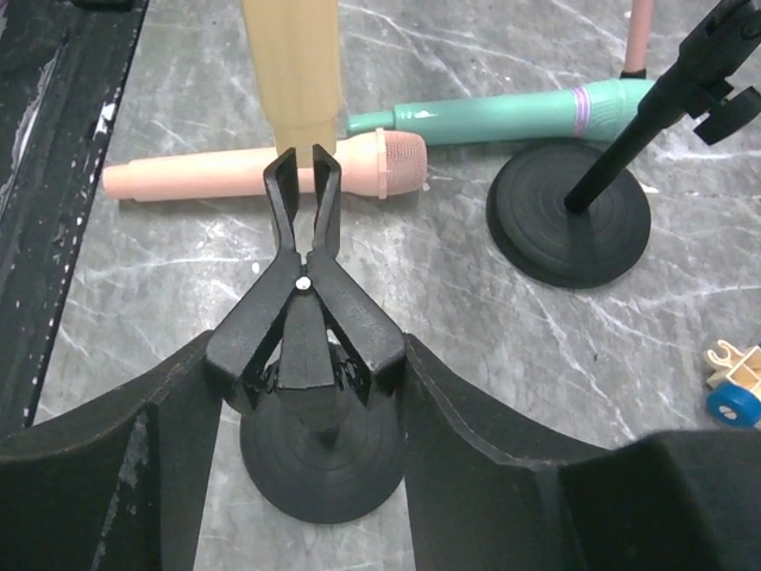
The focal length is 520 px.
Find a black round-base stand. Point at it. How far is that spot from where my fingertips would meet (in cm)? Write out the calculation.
Where the fingertips would meet: at (306, 348), depth ≈ 14.9 cm
Black round-base stand: at (574, 250), depth ≈ 35.6 cm
Ahead = object depth - fingertip depth = 35.6 - 14.9 = 20.7 cm
Right of the fingertips ≈ 17.7 cm
Down from the fingertips ≈ -4.1 cm
Straight-line distance = sqrt(ahead^2 + right^2 + down^2) = sqrt(20.7^2 + 17.7^2 + (-4.1)^2) = 27.5 cm
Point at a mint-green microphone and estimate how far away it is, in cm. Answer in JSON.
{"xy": [589, 112], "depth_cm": 37.4}
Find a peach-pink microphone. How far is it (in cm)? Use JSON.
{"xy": [382, 157], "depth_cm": 35.0}
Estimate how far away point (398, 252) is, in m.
0.38
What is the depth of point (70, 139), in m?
0.41
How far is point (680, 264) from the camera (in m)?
0.37
